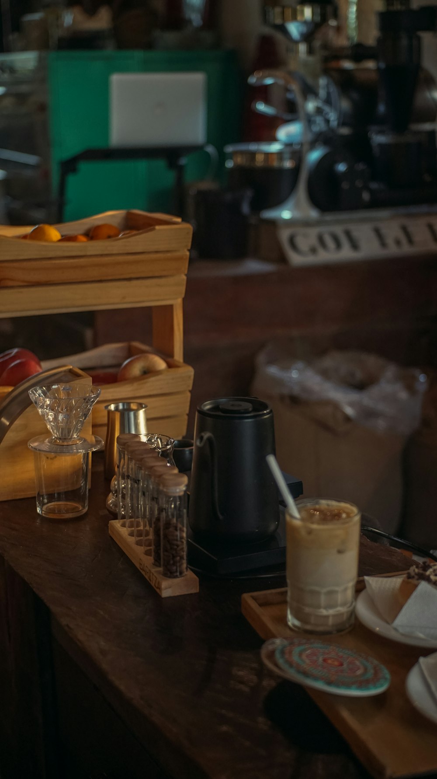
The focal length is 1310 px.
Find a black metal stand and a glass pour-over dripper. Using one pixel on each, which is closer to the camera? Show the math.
Black metal stand: pixel (129, 153), depth ≈ 351.3 cm
Glass pour-over dripper: pixel (64, 449), depth ≈ 162.9 cm
Compare the depths: 162.9 < 351.3
Closer to the camera: glass pour-over dripper
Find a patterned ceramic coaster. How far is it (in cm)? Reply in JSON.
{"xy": [332, 668], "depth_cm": 124.8}
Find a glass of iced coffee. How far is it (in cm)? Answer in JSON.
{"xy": [322, 565], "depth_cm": 131.4}
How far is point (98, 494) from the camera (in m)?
1.742
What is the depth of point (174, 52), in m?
4.311
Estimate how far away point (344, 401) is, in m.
2.996
